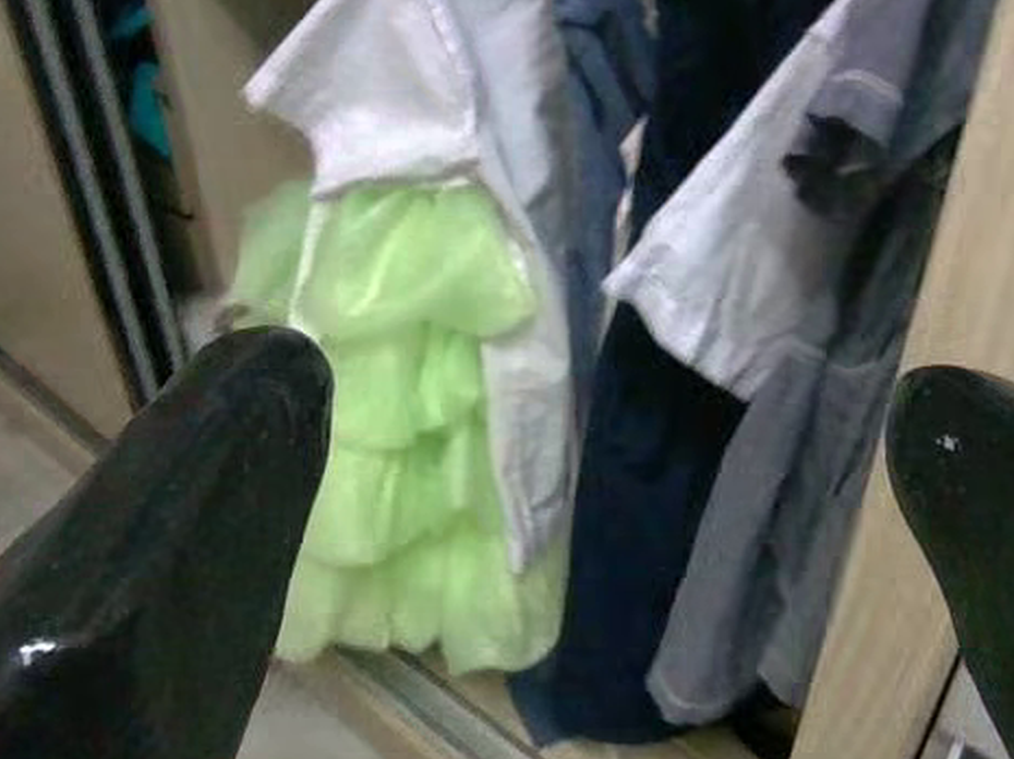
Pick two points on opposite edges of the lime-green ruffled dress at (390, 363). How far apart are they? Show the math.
Physical size: about 36.6 cm
Edges: (370, 188), (425, 649)
Size in pixels = sqrt((425 - 370)^2 + (649 - 188)^2) = 464 px
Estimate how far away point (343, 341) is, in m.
0.623
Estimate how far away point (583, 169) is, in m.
0.572
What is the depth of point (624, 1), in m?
0.499
